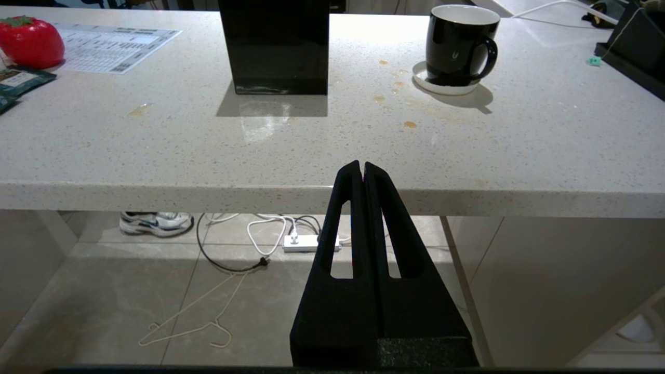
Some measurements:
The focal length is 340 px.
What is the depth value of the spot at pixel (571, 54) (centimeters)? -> around 61.6 centimeters
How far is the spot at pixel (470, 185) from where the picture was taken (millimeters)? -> around 351 millimeters
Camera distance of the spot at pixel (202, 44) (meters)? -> around 0.625 meters
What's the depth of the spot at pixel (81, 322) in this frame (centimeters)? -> around 110.8 centimeters
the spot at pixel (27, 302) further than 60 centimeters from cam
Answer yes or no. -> yes
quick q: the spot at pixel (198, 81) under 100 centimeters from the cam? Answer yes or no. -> yes
